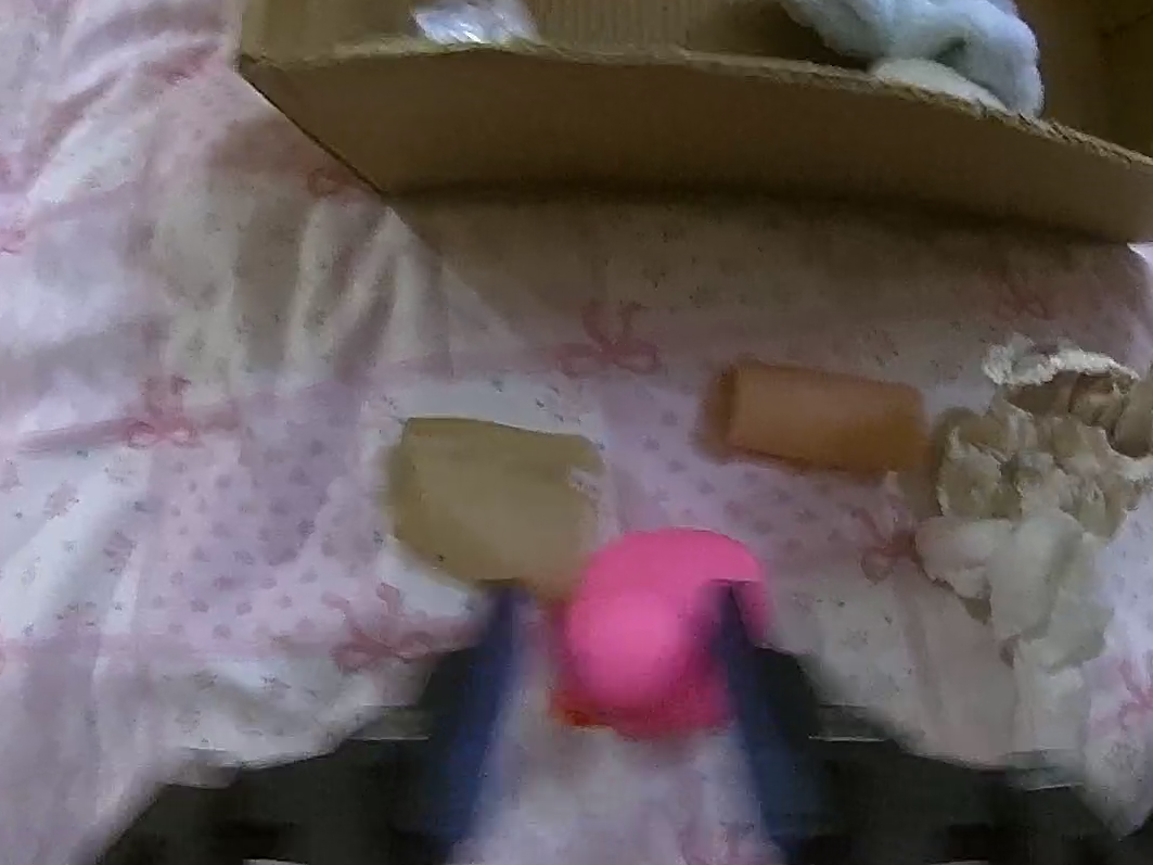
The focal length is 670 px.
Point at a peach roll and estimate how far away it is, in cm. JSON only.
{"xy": [820, 422], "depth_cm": 16.2}
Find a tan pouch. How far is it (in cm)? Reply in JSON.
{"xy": [495, 493], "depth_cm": 14.1}
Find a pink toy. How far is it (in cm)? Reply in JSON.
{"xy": [652, 628], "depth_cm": 12.1}
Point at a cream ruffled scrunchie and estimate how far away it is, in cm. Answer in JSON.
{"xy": [1015, 509], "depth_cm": 14.7}
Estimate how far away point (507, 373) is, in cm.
16.0
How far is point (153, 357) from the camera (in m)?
0.150
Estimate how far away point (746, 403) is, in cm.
16.1
